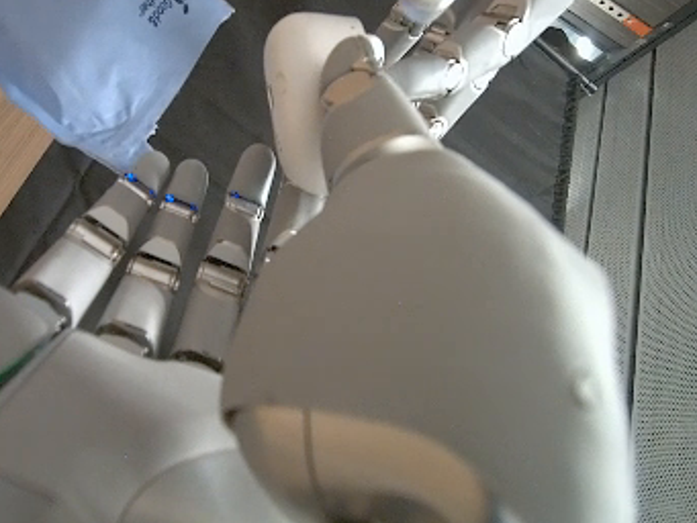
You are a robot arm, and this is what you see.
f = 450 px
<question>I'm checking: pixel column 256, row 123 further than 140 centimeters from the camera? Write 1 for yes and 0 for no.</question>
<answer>0</answer>
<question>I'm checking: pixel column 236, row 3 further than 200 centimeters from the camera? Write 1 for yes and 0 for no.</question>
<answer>0</answer>
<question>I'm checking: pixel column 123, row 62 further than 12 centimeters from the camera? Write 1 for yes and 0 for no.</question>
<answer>1</answer>
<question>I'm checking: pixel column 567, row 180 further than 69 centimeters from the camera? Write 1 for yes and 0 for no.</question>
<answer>1</answer>
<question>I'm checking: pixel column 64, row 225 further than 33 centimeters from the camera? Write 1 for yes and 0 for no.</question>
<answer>1</answer>
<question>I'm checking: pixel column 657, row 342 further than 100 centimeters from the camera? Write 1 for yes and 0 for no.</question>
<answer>1</answer>
